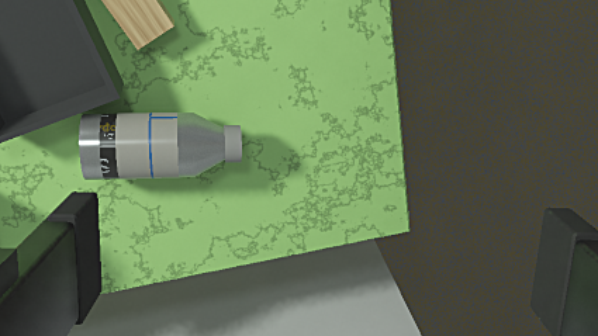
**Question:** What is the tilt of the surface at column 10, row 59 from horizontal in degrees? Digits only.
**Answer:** 0

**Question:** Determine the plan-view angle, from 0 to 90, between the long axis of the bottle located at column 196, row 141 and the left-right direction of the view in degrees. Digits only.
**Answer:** 2

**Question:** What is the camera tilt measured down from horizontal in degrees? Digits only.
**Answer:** 64

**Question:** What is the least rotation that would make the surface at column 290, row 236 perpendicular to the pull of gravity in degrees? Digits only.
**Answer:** 0

